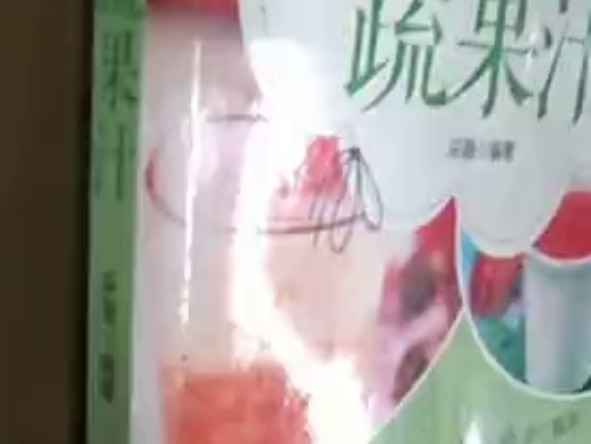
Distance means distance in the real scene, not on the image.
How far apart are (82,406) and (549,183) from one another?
0.377 feet

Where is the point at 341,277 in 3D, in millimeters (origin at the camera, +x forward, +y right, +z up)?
(158, 9, -11)

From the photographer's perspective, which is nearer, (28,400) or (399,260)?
(28,400)

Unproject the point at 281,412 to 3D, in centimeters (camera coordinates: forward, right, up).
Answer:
(15.4, -0.3, -3.6)

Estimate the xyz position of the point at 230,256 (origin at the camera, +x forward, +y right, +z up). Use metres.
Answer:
(0.141, -0.011, -0.006)

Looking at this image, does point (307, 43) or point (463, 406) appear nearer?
point (307, 43)

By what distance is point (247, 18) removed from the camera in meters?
0.134

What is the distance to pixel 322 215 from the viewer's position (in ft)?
0.497

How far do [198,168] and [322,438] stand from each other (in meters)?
0.062

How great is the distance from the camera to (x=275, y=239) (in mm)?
146

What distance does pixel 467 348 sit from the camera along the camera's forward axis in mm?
186

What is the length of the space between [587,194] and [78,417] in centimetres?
13.1

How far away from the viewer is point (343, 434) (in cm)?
16.5

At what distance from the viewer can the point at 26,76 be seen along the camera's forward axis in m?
0.132

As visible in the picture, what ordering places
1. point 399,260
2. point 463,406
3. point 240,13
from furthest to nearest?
point 463,406 > point 399,260 > point 240,13

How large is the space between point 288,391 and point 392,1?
7.4cm

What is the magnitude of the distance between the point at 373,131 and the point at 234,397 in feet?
0.180

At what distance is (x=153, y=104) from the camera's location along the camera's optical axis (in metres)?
0.127

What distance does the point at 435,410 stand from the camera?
0.182m

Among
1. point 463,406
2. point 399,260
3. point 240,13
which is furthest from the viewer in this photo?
point 463,406

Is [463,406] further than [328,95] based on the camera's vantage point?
Yes

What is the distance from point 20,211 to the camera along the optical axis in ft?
0.449

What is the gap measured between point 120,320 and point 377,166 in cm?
5.6
